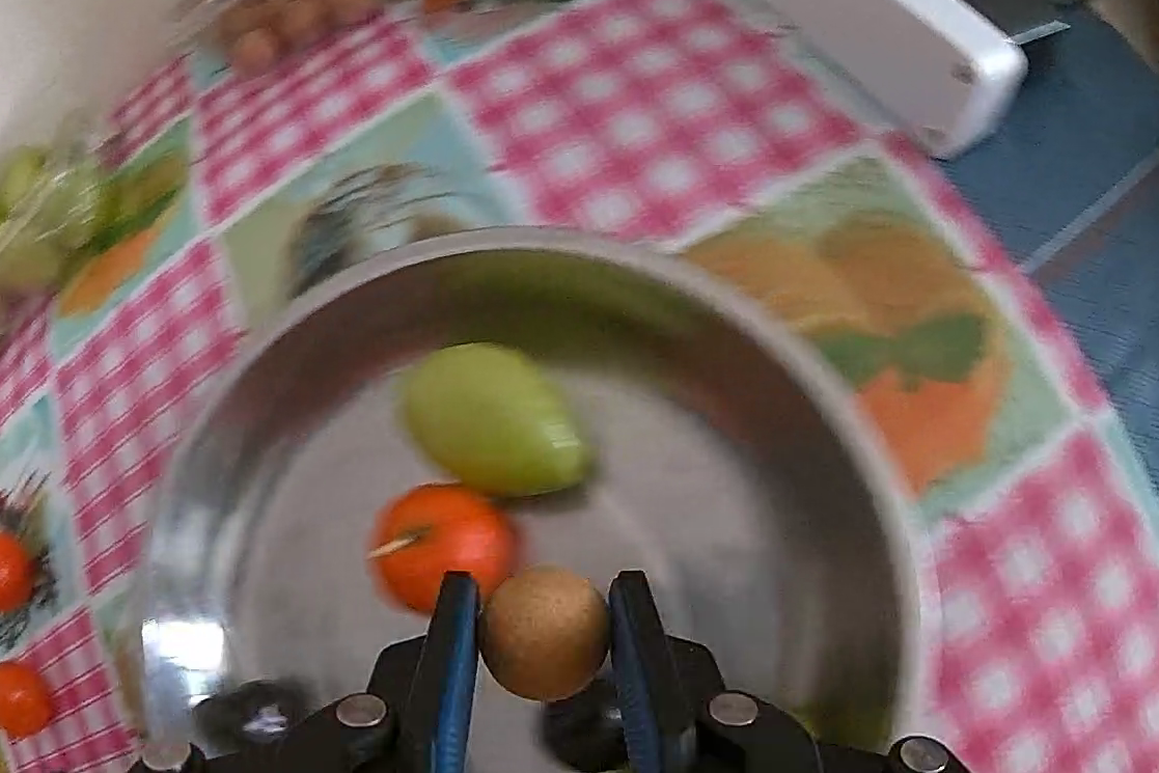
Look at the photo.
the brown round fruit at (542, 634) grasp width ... 0.024 meters.
